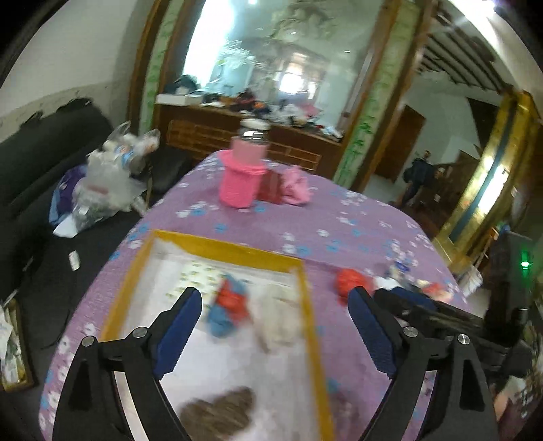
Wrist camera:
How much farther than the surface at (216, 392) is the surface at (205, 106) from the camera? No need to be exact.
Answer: 34 inches.
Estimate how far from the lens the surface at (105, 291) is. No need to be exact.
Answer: 8 inches.
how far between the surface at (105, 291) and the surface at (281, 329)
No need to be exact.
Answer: 9 inches.
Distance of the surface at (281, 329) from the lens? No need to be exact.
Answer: 9 inches.
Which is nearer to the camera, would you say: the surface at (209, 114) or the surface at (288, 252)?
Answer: The surface at (288, 252).
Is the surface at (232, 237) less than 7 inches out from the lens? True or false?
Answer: False.
